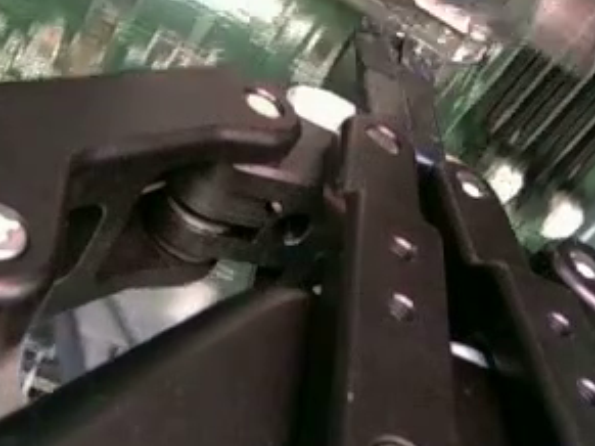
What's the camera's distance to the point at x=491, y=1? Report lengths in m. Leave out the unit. 0.189
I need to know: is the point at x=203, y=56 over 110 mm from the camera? yep
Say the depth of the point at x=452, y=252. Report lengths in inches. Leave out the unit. 4.4
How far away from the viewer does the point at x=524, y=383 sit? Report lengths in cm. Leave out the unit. 8.7
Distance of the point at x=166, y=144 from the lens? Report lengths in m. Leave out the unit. 0.096
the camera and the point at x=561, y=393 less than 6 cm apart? nope
